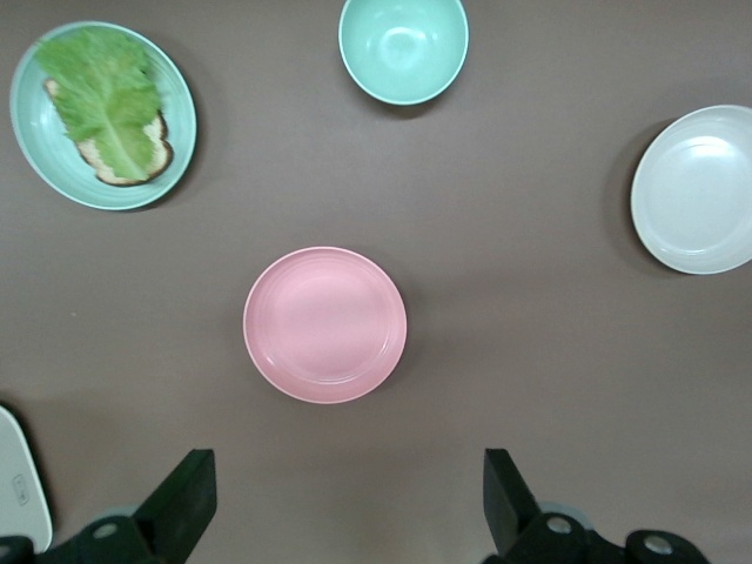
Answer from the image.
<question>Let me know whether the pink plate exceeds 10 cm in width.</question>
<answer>Yes</answer>
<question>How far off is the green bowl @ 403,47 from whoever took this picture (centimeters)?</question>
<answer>50.8 cm</answer>
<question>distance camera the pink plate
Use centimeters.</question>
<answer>57.5 cm</answer>
